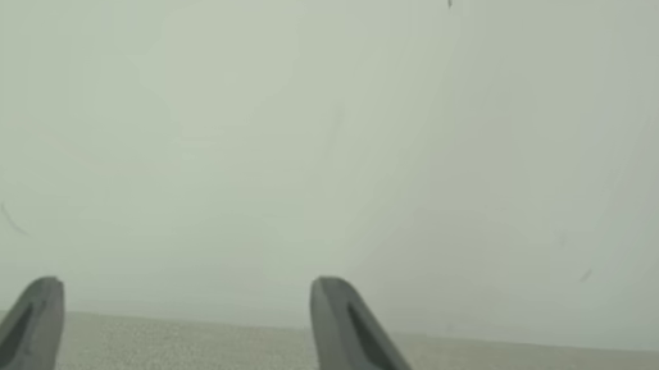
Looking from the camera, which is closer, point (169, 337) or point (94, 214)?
point (169, 337)

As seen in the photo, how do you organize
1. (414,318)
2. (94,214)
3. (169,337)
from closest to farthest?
(169,337)
(94,214)
(414,318)

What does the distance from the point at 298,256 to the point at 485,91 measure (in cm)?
21.8

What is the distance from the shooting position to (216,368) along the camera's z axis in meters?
0.394

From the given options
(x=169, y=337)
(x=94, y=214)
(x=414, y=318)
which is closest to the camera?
(x=169, y=337)

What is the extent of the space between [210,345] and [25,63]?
303mm

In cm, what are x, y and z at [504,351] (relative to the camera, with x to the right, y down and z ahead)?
(12.1, 11.9, 47.7)

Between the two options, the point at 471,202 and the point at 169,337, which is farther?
the point at 471,202

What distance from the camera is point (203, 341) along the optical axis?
431 millimetres

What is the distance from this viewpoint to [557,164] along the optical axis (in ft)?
2.033

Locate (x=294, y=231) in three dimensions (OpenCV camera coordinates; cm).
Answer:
(-3.4, 4.3, 59.9)

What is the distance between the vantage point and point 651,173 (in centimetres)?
63.6

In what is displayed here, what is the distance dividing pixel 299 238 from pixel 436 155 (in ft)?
0.469

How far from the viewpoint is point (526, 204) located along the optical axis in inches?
24.68

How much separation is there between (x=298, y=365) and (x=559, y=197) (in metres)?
0.330

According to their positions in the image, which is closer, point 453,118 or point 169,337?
point 169,337

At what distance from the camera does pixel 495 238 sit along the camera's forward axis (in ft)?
2.076

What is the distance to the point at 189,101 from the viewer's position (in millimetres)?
549

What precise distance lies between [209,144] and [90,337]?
0.218 m

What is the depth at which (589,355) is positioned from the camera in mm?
495

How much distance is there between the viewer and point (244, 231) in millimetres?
592

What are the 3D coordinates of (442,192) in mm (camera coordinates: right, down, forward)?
(99, 7, 610)

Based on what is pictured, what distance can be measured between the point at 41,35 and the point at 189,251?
9.45 inches
